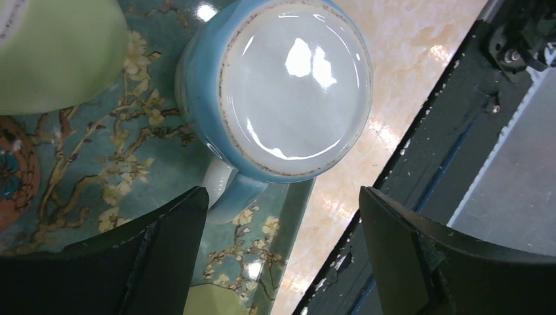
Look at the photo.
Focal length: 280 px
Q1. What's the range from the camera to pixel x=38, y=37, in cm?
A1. 7.3

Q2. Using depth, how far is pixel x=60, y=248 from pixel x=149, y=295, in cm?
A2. 13.1

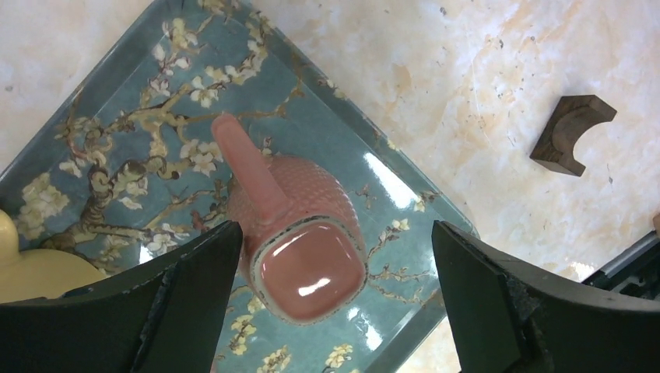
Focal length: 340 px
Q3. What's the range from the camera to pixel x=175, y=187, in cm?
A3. 22.5

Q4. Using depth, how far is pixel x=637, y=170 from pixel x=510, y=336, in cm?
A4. 35.6

